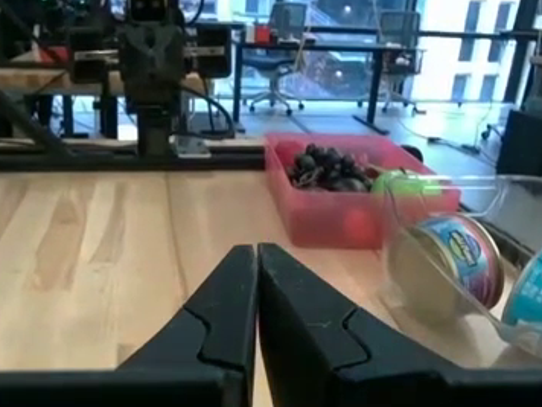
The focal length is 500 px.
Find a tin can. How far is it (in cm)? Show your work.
Position in the image: (442, 253)
Endpoints: (395, 278), (498, 254)
Apparent size = sqrt((498 - 395)^2 + (278 - 254)^2) = 106 px
True size: about 8.7 cm
Distance from the camera = focal length * true size / apparent size = 500 * 8.7 / 106 = 41.0 cm
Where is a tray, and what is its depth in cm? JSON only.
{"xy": [475, 328], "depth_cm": 41.1}
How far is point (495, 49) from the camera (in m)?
4.74
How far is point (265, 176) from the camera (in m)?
0.76
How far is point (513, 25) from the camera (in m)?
4.61
